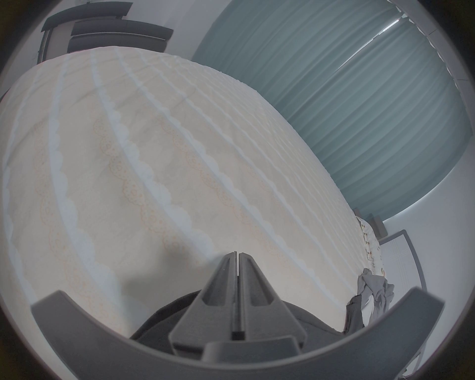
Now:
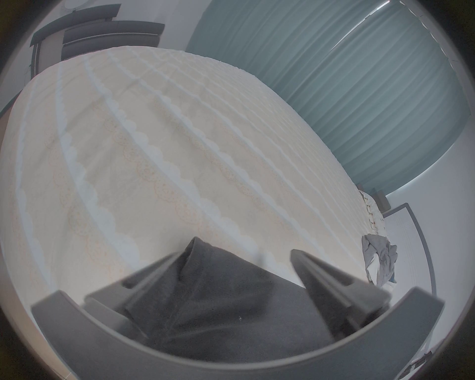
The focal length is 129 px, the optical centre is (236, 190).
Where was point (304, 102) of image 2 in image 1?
[306, 122]
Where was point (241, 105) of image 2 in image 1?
[230, 122]
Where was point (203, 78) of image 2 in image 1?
[188, 86]
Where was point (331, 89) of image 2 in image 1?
[335, 110]
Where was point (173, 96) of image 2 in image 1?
[130, 109]
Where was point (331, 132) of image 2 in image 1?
[331, 154]
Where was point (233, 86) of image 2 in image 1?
[227, 98]
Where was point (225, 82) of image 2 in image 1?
[217, 93]
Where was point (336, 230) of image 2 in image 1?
[332, 286]
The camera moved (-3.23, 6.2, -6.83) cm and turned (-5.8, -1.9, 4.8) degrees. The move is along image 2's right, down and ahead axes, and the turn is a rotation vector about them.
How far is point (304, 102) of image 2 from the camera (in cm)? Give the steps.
In image 1: (306, 122)
Lens distortion: too large to triangulate
Estimated depth ≈ 105.8 cm
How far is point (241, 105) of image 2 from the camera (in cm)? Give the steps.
In image 1: (230, 122)
Lens distortion: too large to triangulate
Estimated depth ≈ 31.6 cm
